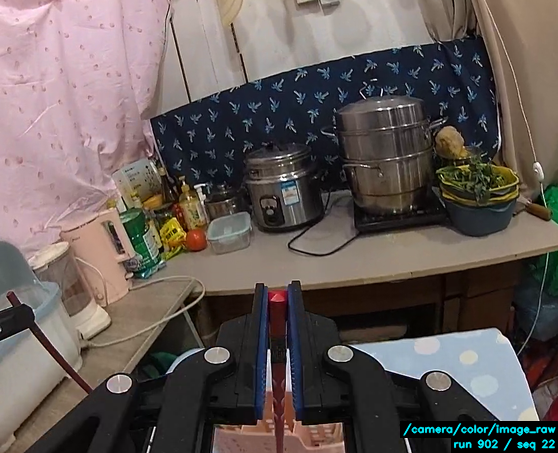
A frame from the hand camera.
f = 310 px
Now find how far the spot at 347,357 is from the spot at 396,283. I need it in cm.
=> 81.7 centimetres
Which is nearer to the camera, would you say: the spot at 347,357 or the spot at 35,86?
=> the spot at 347,357
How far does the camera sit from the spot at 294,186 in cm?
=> 100.1 centimetres
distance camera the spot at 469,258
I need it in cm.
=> 66.7 centimetres
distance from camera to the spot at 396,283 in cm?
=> 82.0 centimetres
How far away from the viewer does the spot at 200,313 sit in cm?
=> 96.4 centimetres
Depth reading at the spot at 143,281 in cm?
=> 89.0 centimetres
